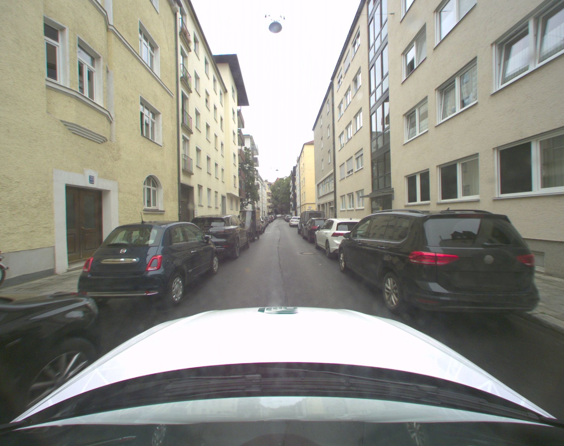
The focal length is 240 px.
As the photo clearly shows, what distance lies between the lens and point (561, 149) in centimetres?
547

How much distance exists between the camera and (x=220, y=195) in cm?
2421

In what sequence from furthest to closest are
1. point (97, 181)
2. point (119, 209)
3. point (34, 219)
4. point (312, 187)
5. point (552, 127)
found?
point (312, 187)
point (119, 209)
point (97, 181)
point (34, 219)
point (552, 127)

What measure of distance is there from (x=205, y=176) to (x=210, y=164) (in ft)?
7.11

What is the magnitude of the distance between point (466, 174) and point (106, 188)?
39.4 feet

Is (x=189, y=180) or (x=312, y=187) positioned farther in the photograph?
(x=312, y=187)

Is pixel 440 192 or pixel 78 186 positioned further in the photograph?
pixel 440 192

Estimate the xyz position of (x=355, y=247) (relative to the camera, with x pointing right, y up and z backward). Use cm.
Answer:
(166, -54, -555)

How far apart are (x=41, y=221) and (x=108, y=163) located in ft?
10.1

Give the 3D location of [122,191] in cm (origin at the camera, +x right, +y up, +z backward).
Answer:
(-598, 114, -880)

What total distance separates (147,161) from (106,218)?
11.4ft

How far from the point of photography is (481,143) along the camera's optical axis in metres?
6.92

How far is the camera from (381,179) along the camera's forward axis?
49.4 ft

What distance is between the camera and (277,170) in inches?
1756

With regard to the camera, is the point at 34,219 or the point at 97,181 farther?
the point at 97,181

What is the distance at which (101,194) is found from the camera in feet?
26.3

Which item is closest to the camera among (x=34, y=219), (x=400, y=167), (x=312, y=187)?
(x=34, y=219)

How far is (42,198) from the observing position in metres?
5.69

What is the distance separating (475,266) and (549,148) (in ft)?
16.3

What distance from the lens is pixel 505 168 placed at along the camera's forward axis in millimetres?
6371

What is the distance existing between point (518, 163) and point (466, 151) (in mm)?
1590

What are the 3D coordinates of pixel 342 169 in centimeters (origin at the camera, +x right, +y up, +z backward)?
(542, 472, -2165)

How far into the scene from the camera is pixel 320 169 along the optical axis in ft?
108
